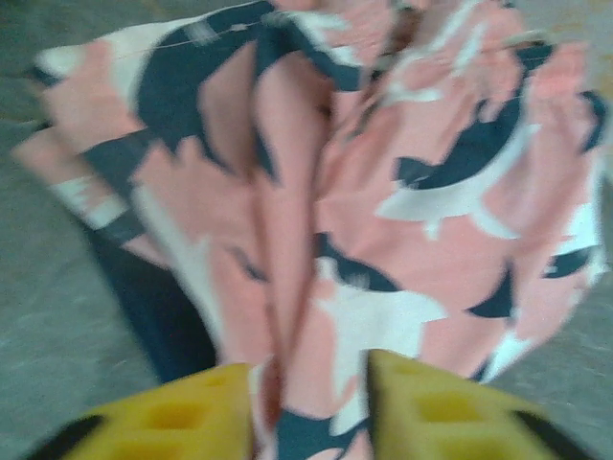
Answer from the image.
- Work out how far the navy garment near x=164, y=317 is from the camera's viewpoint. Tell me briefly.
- About 20.1 cm.
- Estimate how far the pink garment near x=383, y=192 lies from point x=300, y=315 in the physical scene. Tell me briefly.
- About 6.6 cm apart.
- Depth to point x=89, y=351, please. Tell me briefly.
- About 19.7 cm.
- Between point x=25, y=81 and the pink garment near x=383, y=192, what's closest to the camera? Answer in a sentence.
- The pink garment near x=383, y=192 is in front.
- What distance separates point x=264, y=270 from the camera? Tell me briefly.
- About 15.9 cm.
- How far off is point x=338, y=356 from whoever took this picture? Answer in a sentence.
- It's 16.8 cm away.
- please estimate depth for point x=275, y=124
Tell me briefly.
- Roughly 16.2 cm from the viewpoint.
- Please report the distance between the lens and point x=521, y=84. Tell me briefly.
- Looks like 20.8 cm.
